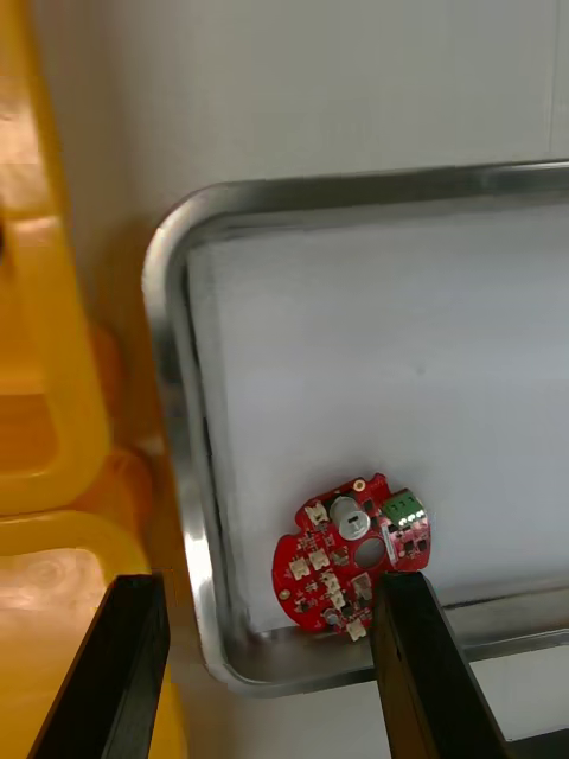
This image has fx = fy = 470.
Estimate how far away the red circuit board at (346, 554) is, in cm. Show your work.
Actual span ≈ 8.9 cm
Edges: (292, 617), (404, 490)
Span in the image = √((404 - 292)² + (617 - 490)²) = 169 px
Depth = focal length × actual span / span in the image = 470 × 8.9 / 169 = 24.8 cm
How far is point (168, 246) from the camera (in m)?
0.173
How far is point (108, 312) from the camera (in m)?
0.201
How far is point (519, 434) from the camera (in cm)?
24.6
